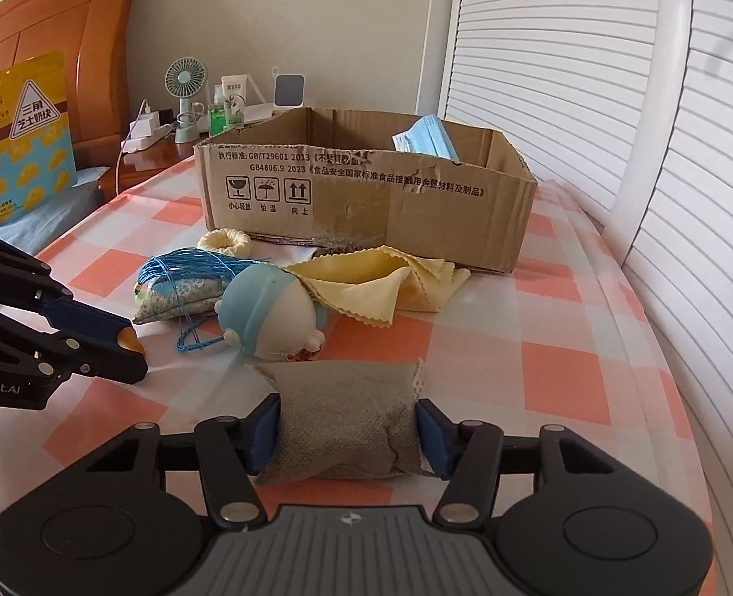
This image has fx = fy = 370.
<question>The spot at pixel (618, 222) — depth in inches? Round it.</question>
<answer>around 14 inches</answer>
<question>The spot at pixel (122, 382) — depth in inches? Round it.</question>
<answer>around 6 inches</answer>
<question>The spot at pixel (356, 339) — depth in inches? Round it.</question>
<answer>around 8 inches</answer>
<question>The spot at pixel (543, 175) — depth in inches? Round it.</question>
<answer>around 22 inches</answer>
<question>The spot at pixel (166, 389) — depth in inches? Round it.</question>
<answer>around 7 inches</answer>
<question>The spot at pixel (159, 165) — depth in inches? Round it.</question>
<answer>around 25 inches</answer>
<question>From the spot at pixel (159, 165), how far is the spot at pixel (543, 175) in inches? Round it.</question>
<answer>around 28 inches</answer>
